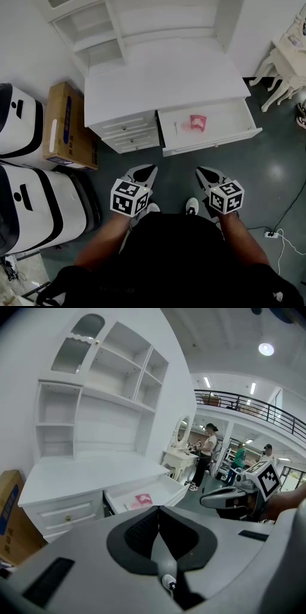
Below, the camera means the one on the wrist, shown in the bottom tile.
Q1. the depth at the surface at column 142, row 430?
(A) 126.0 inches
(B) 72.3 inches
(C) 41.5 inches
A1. (C)

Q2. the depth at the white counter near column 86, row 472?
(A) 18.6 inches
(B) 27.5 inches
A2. (A)

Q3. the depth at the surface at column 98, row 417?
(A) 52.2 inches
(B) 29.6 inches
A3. (B)

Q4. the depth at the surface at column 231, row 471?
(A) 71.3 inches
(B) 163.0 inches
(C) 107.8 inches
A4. (C)

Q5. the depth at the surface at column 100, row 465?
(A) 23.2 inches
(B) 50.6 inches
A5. (A)

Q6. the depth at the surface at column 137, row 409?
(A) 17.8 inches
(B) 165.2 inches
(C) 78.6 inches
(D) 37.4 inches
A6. (D)

